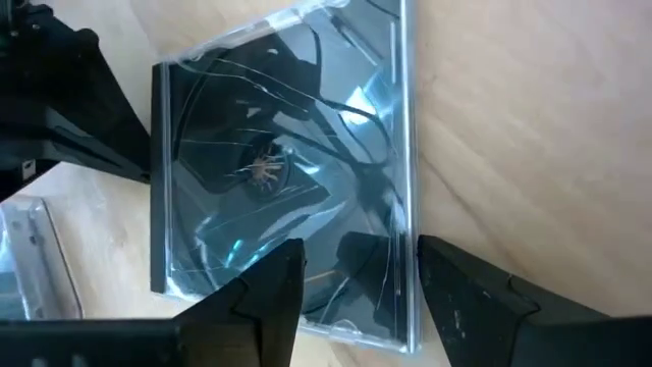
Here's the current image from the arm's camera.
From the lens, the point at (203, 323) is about 4.1cm away.
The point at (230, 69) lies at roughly 13.8cm from the camera.
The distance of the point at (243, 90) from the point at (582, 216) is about 12.0cm.
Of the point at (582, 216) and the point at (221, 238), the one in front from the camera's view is the point at (582, 216).
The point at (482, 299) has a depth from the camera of 7.0cm.
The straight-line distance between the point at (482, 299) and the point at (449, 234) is 2.5cm.
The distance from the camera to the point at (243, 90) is 13.4cm.
